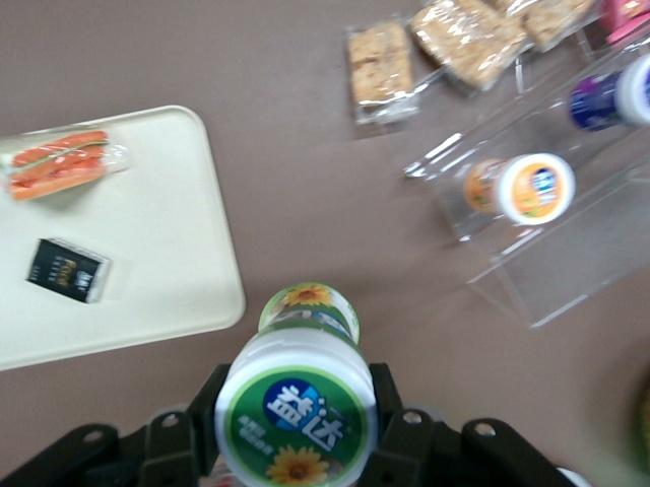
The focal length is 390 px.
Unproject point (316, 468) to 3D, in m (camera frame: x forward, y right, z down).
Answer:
(0.125, -0.004, 0.072)

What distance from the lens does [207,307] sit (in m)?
0.479

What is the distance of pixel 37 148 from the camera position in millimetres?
396

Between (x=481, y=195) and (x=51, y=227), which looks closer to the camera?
(x=481, y=195)

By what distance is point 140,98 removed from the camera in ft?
1.450

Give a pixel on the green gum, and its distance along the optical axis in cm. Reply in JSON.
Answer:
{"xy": [298, 412], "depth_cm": 12.1}

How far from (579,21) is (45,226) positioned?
626 millimetres

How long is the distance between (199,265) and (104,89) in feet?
0.742

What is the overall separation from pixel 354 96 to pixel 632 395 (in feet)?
1.744

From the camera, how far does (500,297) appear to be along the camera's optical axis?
1.611ft

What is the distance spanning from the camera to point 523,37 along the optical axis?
38.7 cm

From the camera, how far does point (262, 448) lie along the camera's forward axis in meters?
0.123

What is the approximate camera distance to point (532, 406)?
51.7 centimetres

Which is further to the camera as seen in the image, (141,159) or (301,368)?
(141,159)

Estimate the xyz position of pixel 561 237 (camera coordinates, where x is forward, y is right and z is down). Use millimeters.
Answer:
(480, 286, -8)

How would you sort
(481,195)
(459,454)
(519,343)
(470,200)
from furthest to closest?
(519,343) > (470,200) > (481,195) > (459,454)

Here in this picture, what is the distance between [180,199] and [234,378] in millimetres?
381

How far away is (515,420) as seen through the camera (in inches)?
20.47
